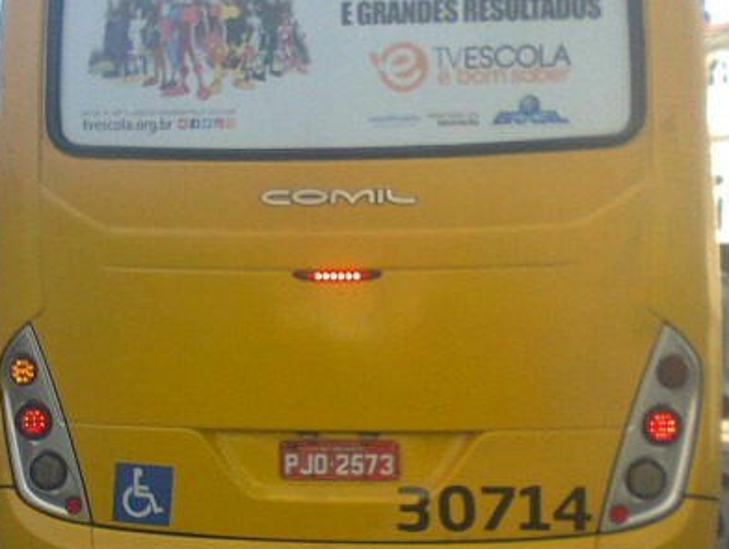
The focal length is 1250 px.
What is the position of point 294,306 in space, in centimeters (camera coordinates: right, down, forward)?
(-24, 11, 437)

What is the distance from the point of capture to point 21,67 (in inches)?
180

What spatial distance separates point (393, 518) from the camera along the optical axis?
4.34 m

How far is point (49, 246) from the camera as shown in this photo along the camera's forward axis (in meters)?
4.48

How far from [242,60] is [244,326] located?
963 millimetres

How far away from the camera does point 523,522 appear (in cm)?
433

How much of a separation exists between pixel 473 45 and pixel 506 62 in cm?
13

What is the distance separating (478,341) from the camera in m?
4.34

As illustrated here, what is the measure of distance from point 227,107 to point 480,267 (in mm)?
1070

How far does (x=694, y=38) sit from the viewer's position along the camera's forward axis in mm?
4486

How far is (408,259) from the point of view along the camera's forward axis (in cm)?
433

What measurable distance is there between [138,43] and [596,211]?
5.76 feet

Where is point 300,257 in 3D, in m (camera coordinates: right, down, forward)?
(-0.22, -0.06, 4.35)

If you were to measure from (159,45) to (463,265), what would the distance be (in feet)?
4.50

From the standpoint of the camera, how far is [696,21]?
4.49 metres

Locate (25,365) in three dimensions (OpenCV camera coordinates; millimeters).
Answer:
(-1238, 333, 4486)

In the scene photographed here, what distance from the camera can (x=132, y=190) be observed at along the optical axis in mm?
4447

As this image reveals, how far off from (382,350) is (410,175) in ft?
2.02
